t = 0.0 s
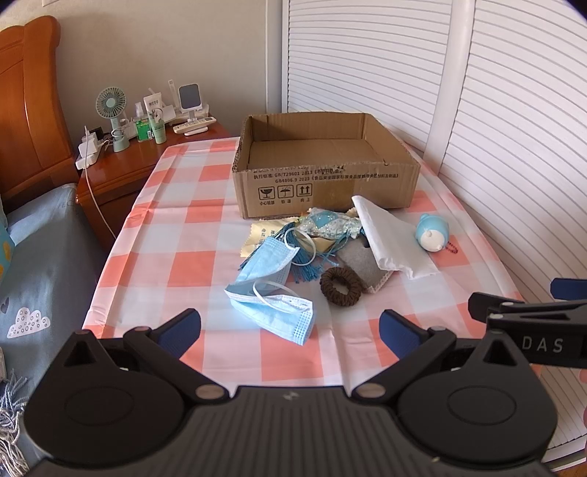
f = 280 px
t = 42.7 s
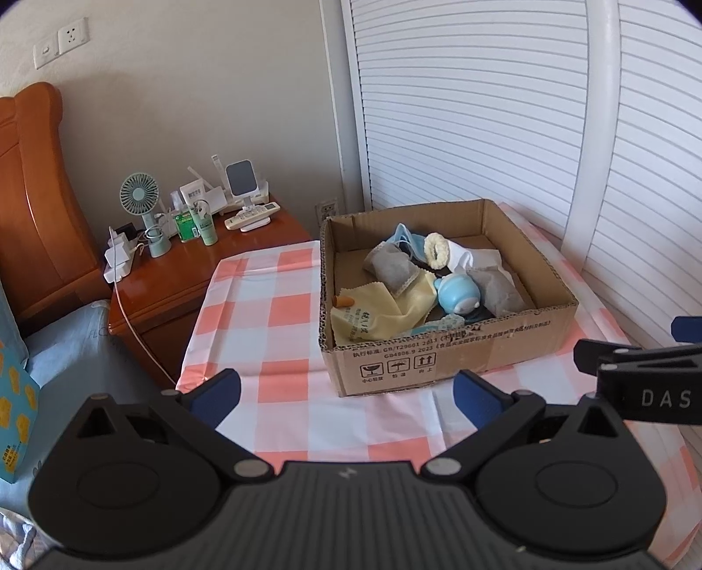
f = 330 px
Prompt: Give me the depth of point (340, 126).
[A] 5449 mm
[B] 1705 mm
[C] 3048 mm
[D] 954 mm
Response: [D]

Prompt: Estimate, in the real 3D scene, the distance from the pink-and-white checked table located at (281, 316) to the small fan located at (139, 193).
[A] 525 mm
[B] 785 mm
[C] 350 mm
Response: [A]

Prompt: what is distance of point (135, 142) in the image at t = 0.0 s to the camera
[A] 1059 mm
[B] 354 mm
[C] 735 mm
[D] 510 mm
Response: [C]

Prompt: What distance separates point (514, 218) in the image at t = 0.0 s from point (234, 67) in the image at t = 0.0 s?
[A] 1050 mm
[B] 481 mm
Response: [A]

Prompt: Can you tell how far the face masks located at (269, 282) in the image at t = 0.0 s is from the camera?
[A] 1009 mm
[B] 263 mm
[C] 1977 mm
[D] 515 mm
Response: [B]

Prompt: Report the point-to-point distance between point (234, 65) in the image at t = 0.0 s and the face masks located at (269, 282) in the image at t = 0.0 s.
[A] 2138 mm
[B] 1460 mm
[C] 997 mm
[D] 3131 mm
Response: [C]

